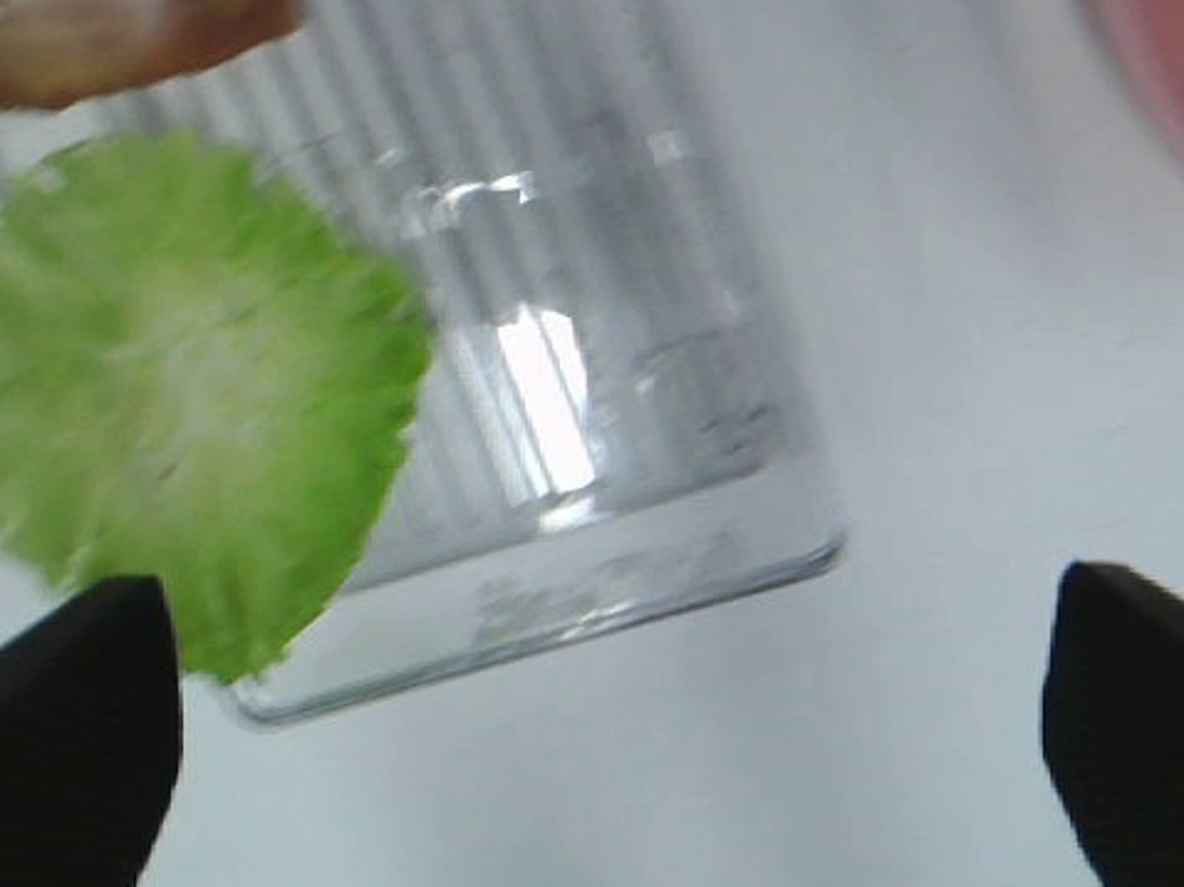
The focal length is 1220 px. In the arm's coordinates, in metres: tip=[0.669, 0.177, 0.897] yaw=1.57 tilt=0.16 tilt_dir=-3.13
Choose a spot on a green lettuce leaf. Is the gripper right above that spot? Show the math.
Green lettuce leaf: at (177, 370)
Spot straight below the gripper: (598, 325)
Gap right in the picture: about -0.088 m
Gap up in the picture: about -0.005 m
Picture right, in the arm's axes = (cos(yaw), sin(yaw)) = (cos(1.57), sin(1.57)) = (0.001, 1.000)
Picture up, in the arm's axes = (-sin(yaw), cos(yaw)) = (-1.000, 0.001)
Move = gap right * picture right + gap up * picture up = -0.088 * (0.001, 1.000) + (-0.005) * (-1.000, 0.001) = (0.005, -0.088) m
New position = tip + move = (0.669, 0.177) + (0.005, -0.088) = (0.674, 0.089) m
Length of the move = sqrt(0.005^2 + (-0.088)^2) = 0.088 m
Lined up (within 0.02 m)? 0.088 >= 0.02, so no
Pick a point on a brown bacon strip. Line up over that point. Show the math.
Brown bacon strip: at (60, 3)
Spot straight below the gripper: (598, 325)
Gap right in the picture: about -0.115 m
Gap up in the picture: about 0.069 m
Picture right, in the arm's axes = (cos(yaw), sin(yaw)) = (cos(1.57), sin(1.57)) = (0.001, 1.000)
Picture up, in the arm's axes = (-sin(yaw), cos(yaw)) = (-1.000, 0.001)
Move = gap right * picture right + gap up * picture up = -0.115 * (0.001, 1.000) + 0.069 * (-1.000, 0.001) = (-0.069, -0.115) m
New position = tip + move = (0.669, 0.177) + (-0.069, -0.115) = (0.600, 0.062) m
Length of the move = sqrt((-0.069)^2 + (-0.115)^2) = 0.134 m
Lined up before the move (within 0.02 m)? 0.134 >= 0.02, so no
